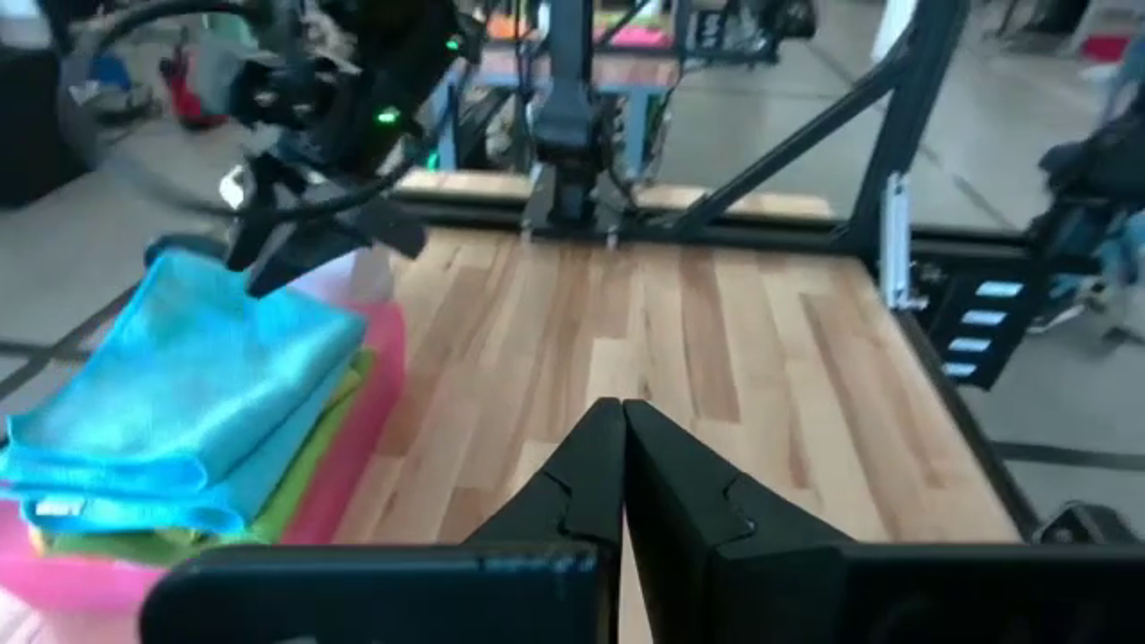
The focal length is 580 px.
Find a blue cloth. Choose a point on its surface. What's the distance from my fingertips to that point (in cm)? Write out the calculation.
Where the fingertips would meet: pixel (630, 428), depth ~ 11.0 cm
Blue cloth: pixel (156, 448), depth ~ 31.7 cm
Forward = object depth - fingertip depth = 31.7 - 11.0 = 20.7 cm
Right of the fingertips ~ -24.2 cm
Down from the fingertips ~ 4.8 cm
Total distance = sqrt(forward**2 + right**2 + down**2) = sqrt(20.7**2 + (-24.2)**2 + 4.8**2) = 32.2 cm
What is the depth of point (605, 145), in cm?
67.2
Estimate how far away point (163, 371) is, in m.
0.37
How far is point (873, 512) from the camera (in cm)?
41.5
